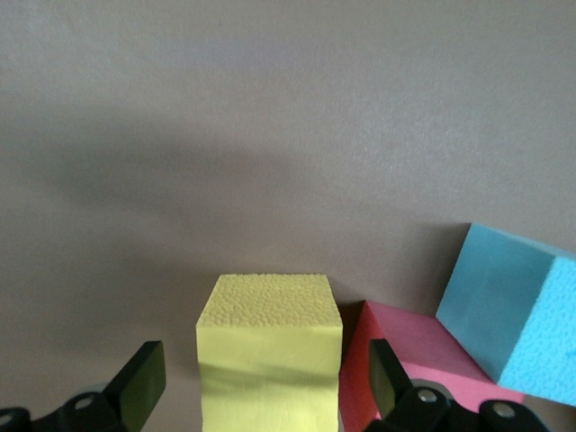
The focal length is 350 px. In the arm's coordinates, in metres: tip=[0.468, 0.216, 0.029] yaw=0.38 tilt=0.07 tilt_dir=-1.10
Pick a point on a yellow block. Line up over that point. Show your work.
Yellow block: at (269, 352)
Spot straight below the gripper: (267, 344)
Offset right in the picture ≈ 0.003 m
Offset up in the picture ≈ 0.016 m (measured parallel to the ground, though from here the point appears below the landing spot)
Picture right, in the arm's axes = (cos(yaw), sin(yaw)) = (cos(0.38), sin(0.38)) = (0.929, 0.371)
Picture up, in the arm's axes = (-sin(yaw), cos(yaw)) = (-0.371, 0.929)
Move = offset right × picture right + offset up × picture up = 0.003 × (0.929, 0.371) + 0.016 × (-0.371, 0.929) = (-0.003, 0.016) m
Target = tip + move = (0.468, 0.216) + (-0.003, 0.016) = (0.465, 0.232) m
Length of the move = √((-0.003)² + 0.016²) = 0.016 m
Already lined up (within 0.02 m)? 0.016 < 0.02, so yes
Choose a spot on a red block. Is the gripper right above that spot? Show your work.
Red block: at (406, 352)
Spot straight below the gripper: (267, 344)
Offset right in the picture ≈ 0.061 m
Offset up in the picture ≈ 0.004 m
Picture right, in the arm's axes = (cos(yaw), sin(yaw)) = (cos(0.38), sin(0.38)) = (0.929, 0.371)
Picture up, in the arm's axes = (-sin(yaw), cos(yaw)) = (-0.371, 0.929)
Move = offset right × picture right + offset up × picture up = 0.061 × (0.929, 0.371) + 0.004 × (-0.371, 0.929) = (0.055, 0.026) m
Target = tip + move = (0.468, 0.216) + (0.055, 0.026) = (0.523, 0.242) m
Length of the move = √(0.055² + 0.026²) = 0.061 m
Lined up (within 0.02 m)? 0.061 ≥ 0.02, so no
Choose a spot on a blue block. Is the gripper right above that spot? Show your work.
Blue block: at (513, 307)
Spot straight below the gripper: (267, 344)
Offset right in the picture ≈ 0.104 m
Offset up in the picture ≈ 0.024 m
Picture right, in the arm's axes = (cos(yaw), sin(yaw)) = (cos(0.38), sin(0.38)) = (0.929, 0.371)
Picture up, in the arm's axes = (-sin(yaw), cos(yaw)) = (-0.371, 0.929)
Move = offset right × picture right + offset up × picture up = 0.104 × (0.929, 0.371) + 0.024 × (-0.371, 0.929) = (0.088, 0.061) m
Target = tip + move = (0.468, 0.216) + (0.088, 0.061) = (0.556, 0.277) m
Length of the move = √(0.088² + 0.061²) = 0.107 m
Lined up (within 0.02 m)? 0.107 ≥ 0.02, so no
